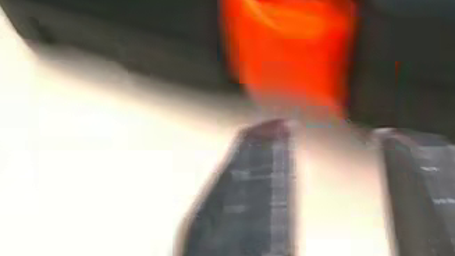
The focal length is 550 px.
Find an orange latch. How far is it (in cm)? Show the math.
Location: (288, 41)
Edges: (224, 28), (349, 50)
Size in the image = √((349 - 224)² + (50 - 28)²) = 127 px
Physical size ≈ 3.5 cm
Distance from the camera = focal length · physical size / size in the image = 550 · 3.5 / 127 = 15.2 cm
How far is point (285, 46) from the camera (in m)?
0.145
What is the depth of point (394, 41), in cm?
13.9
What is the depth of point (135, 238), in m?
0.164
